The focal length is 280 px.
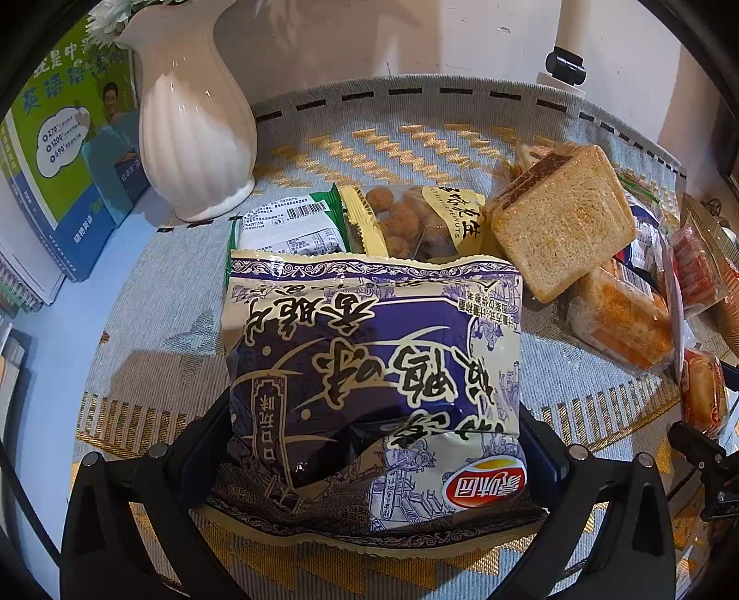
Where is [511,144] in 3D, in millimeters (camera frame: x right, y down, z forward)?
(126, -142, 194)

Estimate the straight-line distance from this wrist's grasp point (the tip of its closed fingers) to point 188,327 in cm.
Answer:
9.9

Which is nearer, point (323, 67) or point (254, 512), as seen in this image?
point (254, 512)

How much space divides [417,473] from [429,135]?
236 millimetres

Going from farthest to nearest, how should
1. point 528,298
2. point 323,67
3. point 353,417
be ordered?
point 323,67 → point 528,298 → point 353,417

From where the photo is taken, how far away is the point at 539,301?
12.9 cm

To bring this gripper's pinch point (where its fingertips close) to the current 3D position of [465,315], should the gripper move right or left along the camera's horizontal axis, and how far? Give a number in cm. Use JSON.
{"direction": "right", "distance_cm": 2.9}

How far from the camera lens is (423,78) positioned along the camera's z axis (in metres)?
0.16

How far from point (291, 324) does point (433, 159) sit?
19.8cm

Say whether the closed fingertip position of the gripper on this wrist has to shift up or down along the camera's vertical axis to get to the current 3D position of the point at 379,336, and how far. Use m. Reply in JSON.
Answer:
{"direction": "up", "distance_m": 0.027}

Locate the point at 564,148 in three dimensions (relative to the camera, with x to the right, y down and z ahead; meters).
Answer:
(0.102, -0.082, 0.102)

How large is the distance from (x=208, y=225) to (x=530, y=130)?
27.1cm

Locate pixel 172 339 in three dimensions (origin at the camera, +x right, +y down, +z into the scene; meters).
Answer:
(-0.105, 0.017, 0.128)

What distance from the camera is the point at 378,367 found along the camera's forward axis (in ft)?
0.23

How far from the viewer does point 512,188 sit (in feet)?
0.41

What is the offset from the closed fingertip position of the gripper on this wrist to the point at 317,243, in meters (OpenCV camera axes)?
(-0.025, -0.067, 0.008)

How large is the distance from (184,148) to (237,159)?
4.1cm

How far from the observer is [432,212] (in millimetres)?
139

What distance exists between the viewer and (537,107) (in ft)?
0.50

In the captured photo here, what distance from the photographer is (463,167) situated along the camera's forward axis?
20.4cm

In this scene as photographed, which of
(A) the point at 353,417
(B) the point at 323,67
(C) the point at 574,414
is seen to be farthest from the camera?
(B) the point at 323,67

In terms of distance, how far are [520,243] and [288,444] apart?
125mm

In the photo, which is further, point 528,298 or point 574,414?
point 528,298

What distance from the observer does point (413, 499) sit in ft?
0.20

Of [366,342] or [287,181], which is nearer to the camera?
[366,342]

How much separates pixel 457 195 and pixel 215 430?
16.7 centimetres

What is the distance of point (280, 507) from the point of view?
6.4cm
